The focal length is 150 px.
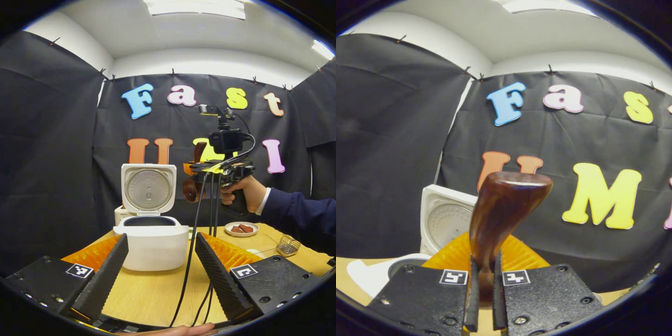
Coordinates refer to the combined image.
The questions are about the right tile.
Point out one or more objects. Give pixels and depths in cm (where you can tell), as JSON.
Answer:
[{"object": "cooker lid", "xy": [443, 224]}, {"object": "spoon", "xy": [506, 205], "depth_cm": 6.9}]

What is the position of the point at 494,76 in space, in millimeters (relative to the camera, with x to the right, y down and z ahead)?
(-50, -799, 943)

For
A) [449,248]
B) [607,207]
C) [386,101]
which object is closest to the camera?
[449,248]

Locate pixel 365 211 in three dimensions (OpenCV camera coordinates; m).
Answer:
(-0.850, 0.310, 0.574)

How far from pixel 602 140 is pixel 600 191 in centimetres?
29.3

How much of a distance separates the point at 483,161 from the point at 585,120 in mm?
621

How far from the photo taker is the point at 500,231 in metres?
0.075

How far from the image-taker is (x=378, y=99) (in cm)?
56.6

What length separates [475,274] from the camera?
70 millimetres

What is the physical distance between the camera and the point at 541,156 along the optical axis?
713 mm

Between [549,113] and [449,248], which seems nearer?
[449,248]

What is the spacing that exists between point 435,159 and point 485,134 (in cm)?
35.5

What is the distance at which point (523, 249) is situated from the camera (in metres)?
0.103

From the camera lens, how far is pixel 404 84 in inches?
26.91

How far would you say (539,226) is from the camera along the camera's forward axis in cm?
60.4

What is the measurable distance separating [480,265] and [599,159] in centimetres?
73.2

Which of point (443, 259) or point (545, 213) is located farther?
point (545, 213)

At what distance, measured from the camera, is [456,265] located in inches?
3.08
